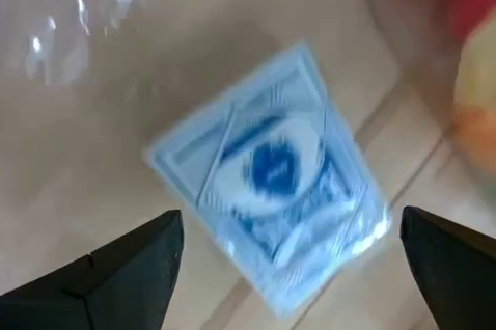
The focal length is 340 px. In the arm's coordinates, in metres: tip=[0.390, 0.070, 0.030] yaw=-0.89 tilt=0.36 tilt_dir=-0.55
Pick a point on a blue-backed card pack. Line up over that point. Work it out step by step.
Blue-backed card pack: pixel (270, 209)
Spot straight below the gripper: (293, 222)
Error right in the image ≈ -0.008 m
Error up in the image ≈ 0.005 m
Image right, in the arm's axes = (cos(yaw), sin(yaw)) = (cos(-0.89), sin(-0.89)) = (0.629, -0.777)
Image up, in the arm's axes = (-sin(yaw), cos(yaw)) = (0.777, 0.629)
Move = error right × image right + error up × image up = -0.008 × (0.629, -0.777) + 0.005 × (0.777, 0.629) = (-0.001, 0.009) m
Goal = tip + move = (0.390, 0.070) + (-0.001, 0.009) = (0.389, 0.079) m
Distance to move = √((-0.001)² + 0.009²) = 0.009 m
Lined up before the move (within 0.02 m)? 0.009 < 0.02, so yes
